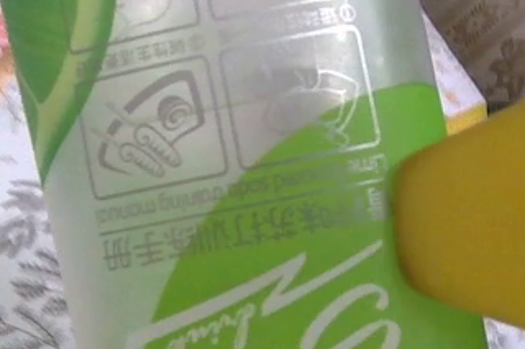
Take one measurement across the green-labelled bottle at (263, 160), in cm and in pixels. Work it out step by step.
Real span ≈ 4.6 cm
Endpoints: (48, 201), (445, 127)
Apparent span = sqrt((445 - 48)^2 + (201 - 127)^2) = 404 px
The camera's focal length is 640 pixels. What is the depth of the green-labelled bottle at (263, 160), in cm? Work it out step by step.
Depth = focal length * real span / apparent span = 640 * 4.6 / 404 = 7.3 cm
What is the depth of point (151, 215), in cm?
6.7
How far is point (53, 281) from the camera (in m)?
0.30
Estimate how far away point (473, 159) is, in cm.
6.0
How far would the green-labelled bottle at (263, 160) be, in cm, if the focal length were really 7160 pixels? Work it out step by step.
Depth = focal length * real span / apparent span = 7160 * 4.6 / 404 = 81.5 cm
